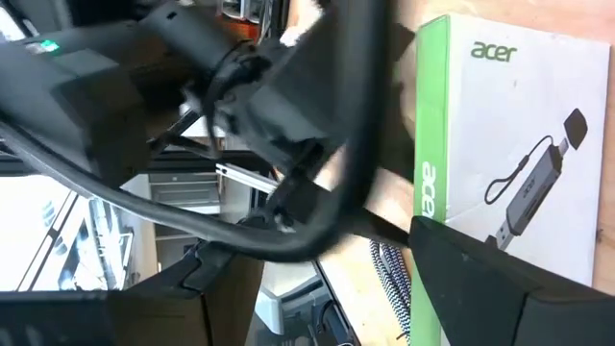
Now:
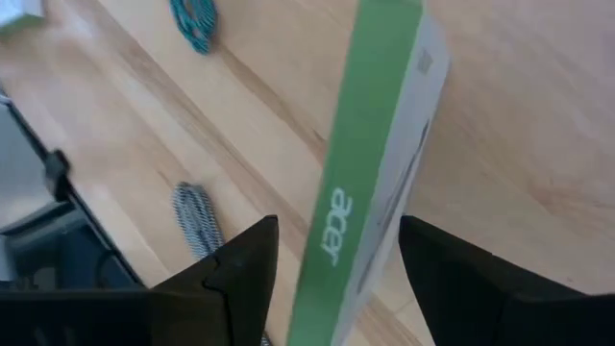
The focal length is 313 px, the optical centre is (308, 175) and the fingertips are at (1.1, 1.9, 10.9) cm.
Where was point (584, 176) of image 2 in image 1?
out of view
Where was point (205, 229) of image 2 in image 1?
[394, 271]
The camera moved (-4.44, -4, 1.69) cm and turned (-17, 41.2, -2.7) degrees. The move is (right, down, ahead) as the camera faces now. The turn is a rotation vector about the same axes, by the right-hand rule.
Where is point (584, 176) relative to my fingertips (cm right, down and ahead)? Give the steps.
Same point in image 1: out of view, so can't triangulate
Depth ≈ 12.3 cm
Right of the camera ≈ 11.0 cm
Down from the camera ≈ 0.0 cm
From the fingertips = (right, down, depth) - fingertips = (11.0, 0.0, 12.3) - (1.1, 1.9, 10.9) = (9.9, -1.9, 1.4) cm
Between the fingers? no
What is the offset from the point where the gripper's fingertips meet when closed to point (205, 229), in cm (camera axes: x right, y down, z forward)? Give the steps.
Same point in image 1: (394, 271)
Lens distortion: small
Corrected for the turn = (394, 271) rotated by (17, -41.2, 2.7) degrees = (153, 173)
Parallax in y = 173 - 229 = -56 px
Pixels from centre = 173 - 175 = -2 px
Depth = (focal length · move down - pixels from centre · move ahead) / parallax = (313 · (-4) - (-2) · 1.69) / (-56) = (-1252 - (-3.38)) / (-56) = -1248.62 / (-56) = 22.3 cm
Right of the camera = (x - centre x) · depth / focal length = (205 - 308) · 22.3 / 313 = -7.3 cm
Down from the camera = (y - centre y) · depth / focal length = (229 - 175) · 22.3 / 313 = 3.8 cm
From the fingertips = (right, down, depth) - fingertips = (-7.3, 3.8, 22.3) - (1.1, 1.9, 10.9) = (-8.4, 1.9, 11.4) cm
Between the fingers? no
